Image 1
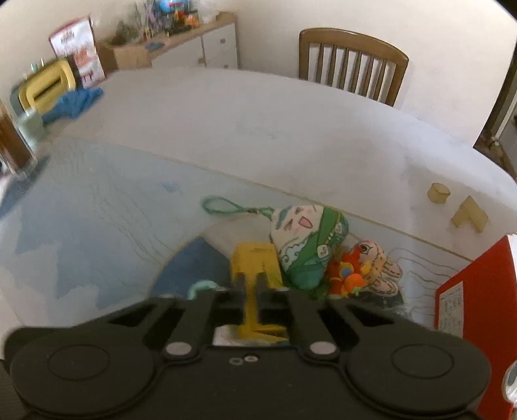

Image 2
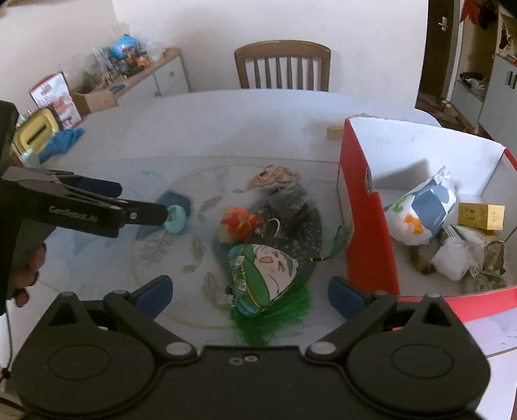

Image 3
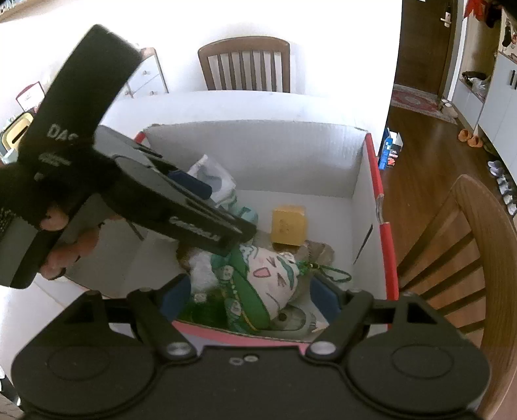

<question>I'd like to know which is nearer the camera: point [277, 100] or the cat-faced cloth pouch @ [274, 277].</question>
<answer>The cat-faced cloth pouch @ [274, 277] is closer to the camera.</answer>
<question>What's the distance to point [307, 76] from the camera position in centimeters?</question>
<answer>110.3 centimetres.</answer>
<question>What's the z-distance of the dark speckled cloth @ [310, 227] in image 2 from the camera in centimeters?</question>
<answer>Maybe 29.4 centimetres.</answer>
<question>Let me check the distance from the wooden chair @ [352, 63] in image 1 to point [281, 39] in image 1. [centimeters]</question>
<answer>About 34.0 centimetres apart.</answer>
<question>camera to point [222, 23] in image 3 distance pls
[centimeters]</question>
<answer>Somewhere near 95.0 centimetres.</answer>
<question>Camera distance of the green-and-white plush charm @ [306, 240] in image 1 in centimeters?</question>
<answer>Around 18.9 centimetres.</answer>
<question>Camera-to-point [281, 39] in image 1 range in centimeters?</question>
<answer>92.3 centimetres or so.</answer>
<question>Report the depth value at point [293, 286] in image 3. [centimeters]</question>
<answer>Somewhere near 18.5 centimetres.</answer>
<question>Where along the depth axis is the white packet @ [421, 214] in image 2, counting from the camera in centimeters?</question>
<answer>I'd estimate 22.7 centimetres.</answer>
